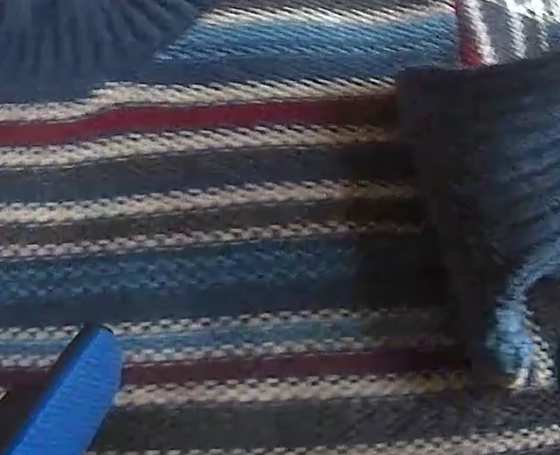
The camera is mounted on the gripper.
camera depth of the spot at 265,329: 18.7 centimeters.
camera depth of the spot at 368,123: 21.4 centimeters.
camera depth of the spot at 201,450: 16.9 centimeters.
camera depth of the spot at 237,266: 19.3 centimeters.
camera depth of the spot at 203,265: 19.3 centimeters.
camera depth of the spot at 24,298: 18.1 centimeters.
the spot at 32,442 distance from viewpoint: 8.1 centimeters.
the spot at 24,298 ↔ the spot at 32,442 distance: 11.2 centimeters.
